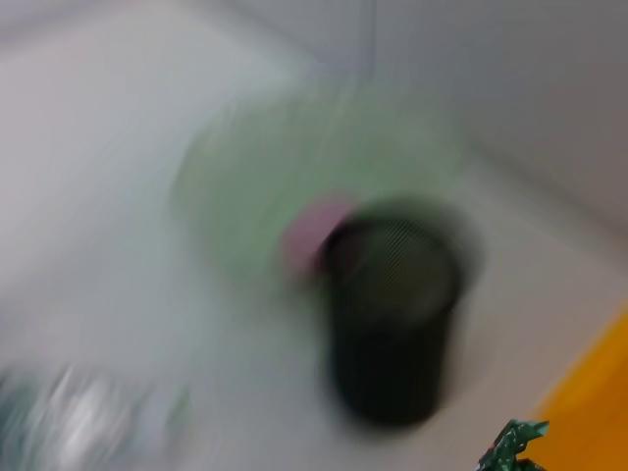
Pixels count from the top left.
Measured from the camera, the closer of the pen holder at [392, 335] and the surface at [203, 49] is the pen holder at [392, 335].
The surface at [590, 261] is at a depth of 0.422 m.
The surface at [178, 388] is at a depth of 0.376 m.
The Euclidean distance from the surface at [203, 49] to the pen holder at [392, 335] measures 0.440 m.
